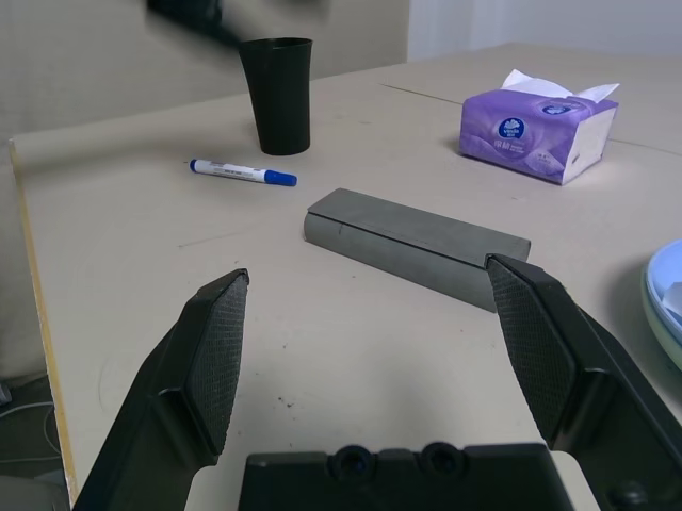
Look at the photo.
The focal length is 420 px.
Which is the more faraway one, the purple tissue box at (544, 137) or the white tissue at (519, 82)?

white tissue

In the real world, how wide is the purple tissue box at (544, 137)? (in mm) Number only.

78

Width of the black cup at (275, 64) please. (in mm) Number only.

66

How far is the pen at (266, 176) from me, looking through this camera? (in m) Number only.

0.432

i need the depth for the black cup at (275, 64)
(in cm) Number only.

44.5

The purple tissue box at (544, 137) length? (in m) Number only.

0.144

